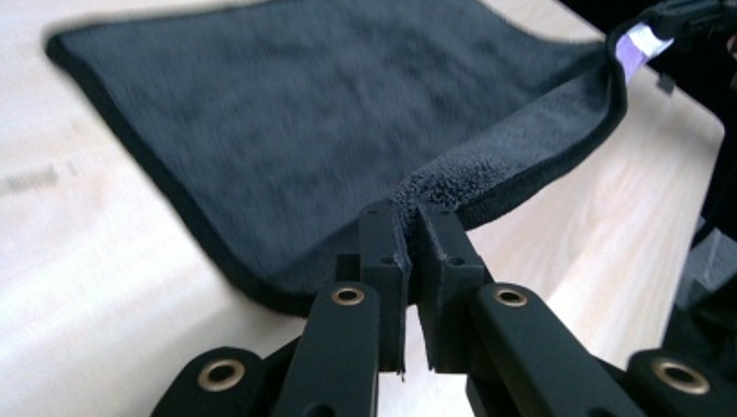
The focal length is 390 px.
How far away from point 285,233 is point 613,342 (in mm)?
192

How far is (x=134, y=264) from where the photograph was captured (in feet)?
0.53

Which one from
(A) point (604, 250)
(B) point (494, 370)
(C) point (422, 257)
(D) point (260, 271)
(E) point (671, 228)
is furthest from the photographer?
(E) point (671, 228)

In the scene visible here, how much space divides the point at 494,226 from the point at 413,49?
0.568ft

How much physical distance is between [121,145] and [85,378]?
107 millimetres

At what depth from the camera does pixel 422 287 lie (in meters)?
0.09

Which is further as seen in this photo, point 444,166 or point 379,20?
point 379,20

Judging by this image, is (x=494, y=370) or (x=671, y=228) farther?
(x=671, y=228)

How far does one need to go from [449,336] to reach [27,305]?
0.15 m

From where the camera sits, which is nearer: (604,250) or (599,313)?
(599,313)

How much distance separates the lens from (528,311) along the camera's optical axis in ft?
0.22

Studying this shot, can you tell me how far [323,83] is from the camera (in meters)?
0.27

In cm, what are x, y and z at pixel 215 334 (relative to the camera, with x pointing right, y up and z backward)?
(-6.1, -5.1, -15.6)

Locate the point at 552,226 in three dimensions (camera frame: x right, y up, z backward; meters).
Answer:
(0.122, -0.012, -0.259)

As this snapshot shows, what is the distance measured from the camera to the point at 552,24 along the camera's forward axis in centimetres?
47.4

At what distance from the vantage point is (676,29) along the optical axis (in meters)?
0.31

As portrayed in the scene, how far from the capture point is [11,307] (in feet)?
0.46

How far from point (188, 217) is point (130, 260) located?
0.03 m

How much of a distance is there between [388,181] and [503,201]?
0.259ft

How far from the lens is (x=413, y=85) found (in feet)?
0.98

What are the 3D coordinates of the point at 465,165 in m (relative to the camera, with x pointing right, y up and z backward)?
(0.044, 0.020, -0.177)

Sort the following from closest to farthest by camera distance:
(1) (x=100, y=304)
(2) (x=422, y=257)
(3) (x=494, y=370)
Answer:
(3) (x=494, y=370), (2) (x=422, y=257), (1) (x=100, y=304)

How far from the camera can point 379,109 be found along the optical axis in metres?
0.27
